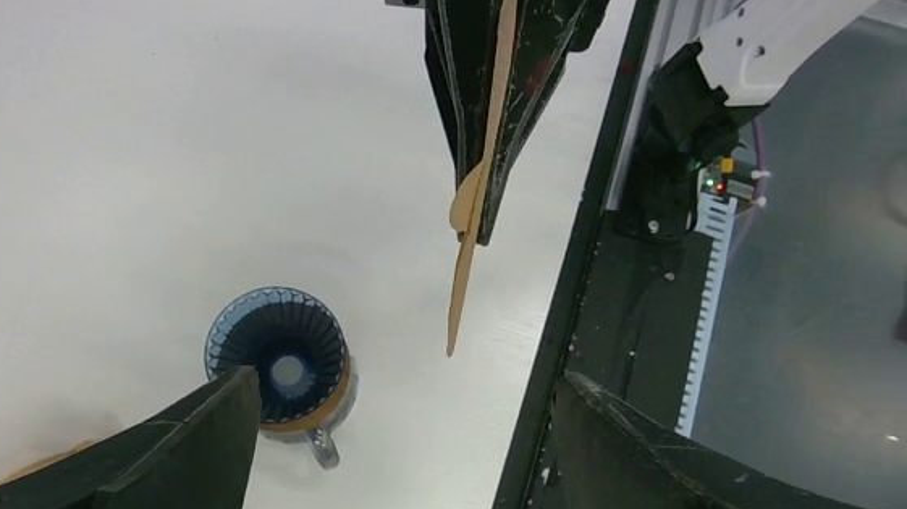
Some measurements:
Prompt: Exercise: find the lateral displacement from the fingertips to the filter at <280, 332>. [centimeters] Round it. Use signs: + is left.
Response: 9

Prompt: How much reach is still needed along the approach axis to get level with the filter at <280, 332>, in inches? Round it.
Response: 9

